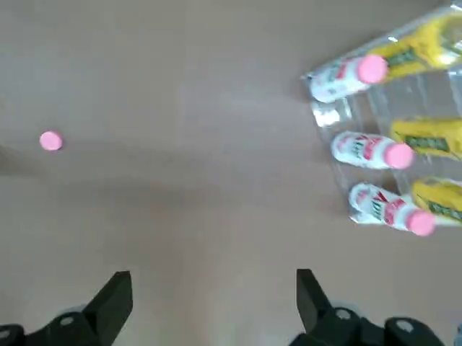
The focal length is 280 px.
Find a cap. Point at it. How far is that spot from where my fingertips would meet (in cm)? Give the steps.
Where the fingertips would meet: pixel (216, 272), depth ≈ 15.6 cm
Cap: pixel (50, 141), depth ≈ 58.8 cm
Forward = object depth − fingertip depth = 58.8 − 15.6 = 43.2 cm
Right of the fingertips ≈ -37.7 cm
Down from the fingertips ≈ -12.4 cm
Distance = √(forward² + right² + down²) = √(43.2² + (-37.7)² + (-12.4)²) = 58.7 cm
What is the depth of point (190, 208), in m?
0.629
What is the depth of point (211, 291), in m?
0.665
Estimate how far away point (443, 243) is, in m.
0.668
